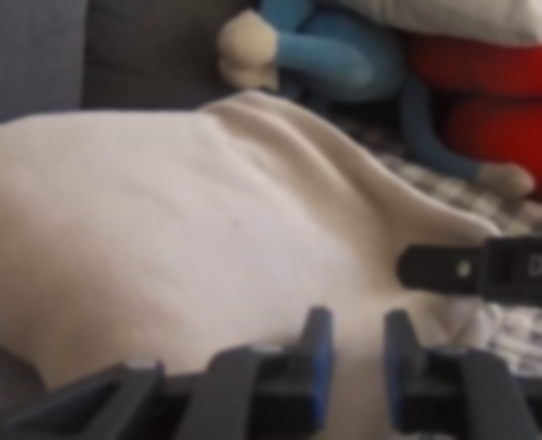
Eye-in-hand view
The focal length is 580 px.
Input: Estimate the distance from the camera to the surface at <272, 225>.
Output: The surface at <272, 225> sits about 20.2 cm away.
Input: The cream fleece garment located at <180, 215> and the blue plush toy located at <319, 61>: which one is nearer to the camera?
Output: The cream fleece garment, I think.
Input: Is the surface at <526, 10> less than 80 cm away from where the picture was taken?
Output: Yes.
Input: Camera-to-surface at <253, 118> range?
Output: The camera is 25.6 cm from the surface at <253, 118>.
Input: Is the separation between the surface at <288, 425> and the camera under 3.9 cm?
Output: No.
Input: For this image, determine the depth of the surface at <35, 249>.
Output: The surface at <35, 249> sits about 14.9 cm away.
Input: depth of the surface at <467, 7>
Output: Its depth is about 44.7 cm.
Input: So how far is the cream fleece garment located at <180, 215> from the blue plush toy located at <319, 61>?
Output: Roughly 35.9 cm in a straight line.
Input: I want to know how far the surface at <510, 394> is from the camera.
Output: Its depth is about 8.1 cm.
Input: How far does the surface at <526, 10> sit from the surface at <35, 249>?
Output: Roughly 42.6 cm in a straight line.
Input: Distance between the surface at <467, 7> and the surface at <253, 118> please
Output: 29.1 cm
